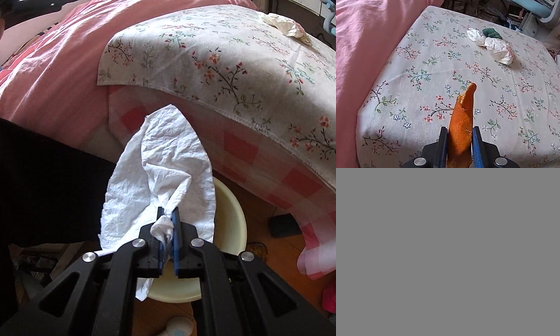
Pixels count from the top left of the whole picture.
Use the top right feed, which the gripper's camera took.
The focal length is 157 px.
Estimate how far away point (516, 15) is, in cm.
159.2
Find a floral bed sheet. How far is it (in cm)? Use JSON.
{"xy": [433, 69], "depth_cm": 28.3}
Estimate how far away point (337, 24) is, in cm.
21.4
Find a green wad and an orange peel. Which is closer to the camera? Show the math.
Green wad: pixel (492, 33), depth ~ 43.1 cm
Orange peel: pixel (462, 122), depth ~ 11.9 cm
Comparison: 11.9 < 43.1
Answer: orange peel
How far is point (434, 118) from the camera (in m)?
0.213
